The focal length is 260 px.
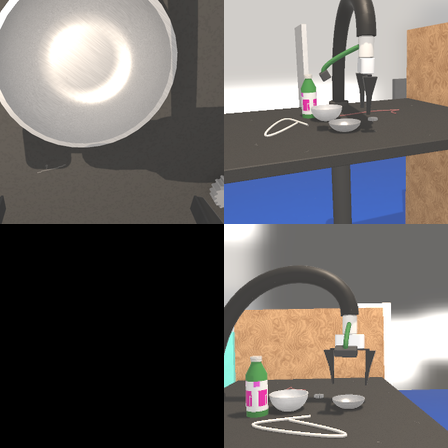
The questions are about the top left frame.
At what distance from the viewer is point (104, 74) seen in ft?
0.518

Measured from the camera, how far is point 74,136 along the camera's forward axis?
0.156m

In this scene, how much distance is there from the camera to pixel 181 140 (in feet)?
0.637

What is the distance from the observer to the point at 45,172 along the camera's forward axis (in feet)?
0.634

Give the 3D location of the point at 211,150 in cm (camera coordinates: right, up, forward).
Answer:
(7.2, -2.8, 20.2)

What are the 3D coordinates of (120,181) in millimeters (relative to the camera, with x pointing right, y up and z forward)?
(6, -55, 207)

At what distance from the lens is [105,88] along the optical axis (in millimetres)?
162

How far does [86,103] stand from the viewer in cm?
16.4

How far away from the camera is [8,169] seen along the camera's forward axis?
0.616 feet

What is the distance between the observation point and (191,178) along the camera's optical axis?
0.213m

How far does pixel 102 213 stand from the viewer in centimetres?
22.1

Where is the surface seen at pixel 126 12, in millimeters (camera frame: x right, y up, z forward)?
(7, 52, 137)

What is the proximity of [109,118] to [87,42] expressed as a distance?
0.047m
